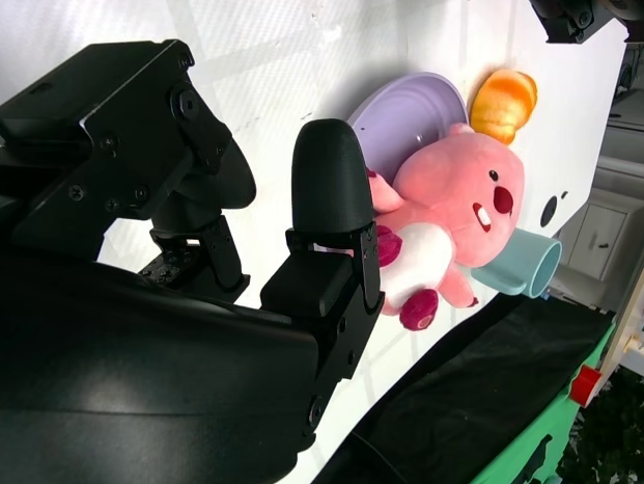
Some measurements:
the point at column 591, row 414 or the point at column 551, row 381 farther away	The point at column 591, row 414
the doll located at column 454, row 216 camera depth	31.4 centimeters
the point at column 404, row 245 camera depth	28.9 centimeters
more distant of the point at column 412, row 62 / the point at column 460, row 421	The point at column 460, row 421
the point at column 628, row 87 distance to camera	251.0 centimeters
